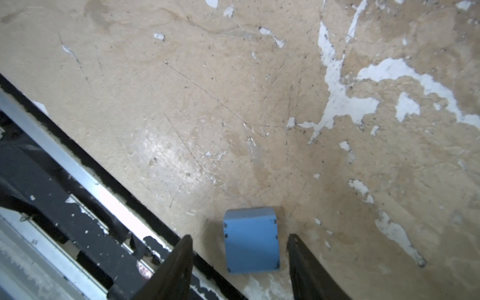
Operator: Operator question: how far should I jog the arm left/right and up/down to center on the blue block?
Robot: 0.7 centimeters right and 0.6 centimeters up
